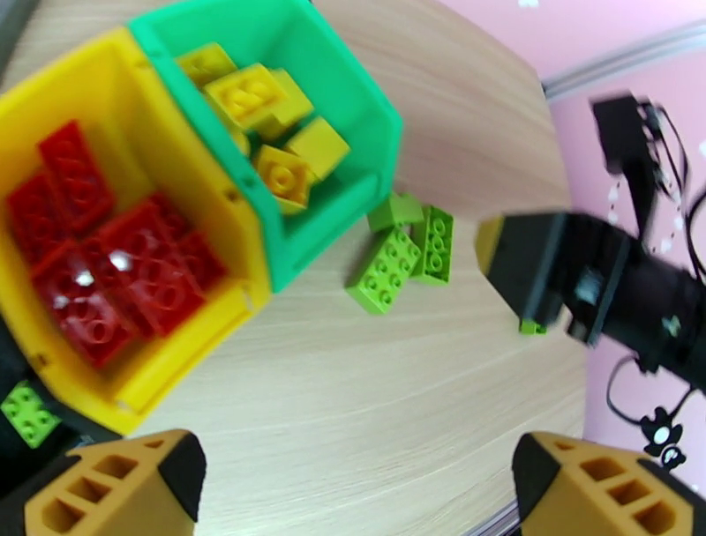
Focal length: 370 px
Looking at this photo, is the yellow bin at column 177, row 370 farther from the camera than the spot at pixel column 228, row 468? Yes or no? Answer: no
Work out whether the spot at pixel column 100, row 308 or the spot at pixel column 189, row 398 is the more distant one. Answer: the spot at pixel column 189, row 398
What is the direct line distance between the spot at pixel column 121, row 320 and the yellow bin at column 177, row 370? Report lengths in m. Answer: around 0.041 metres
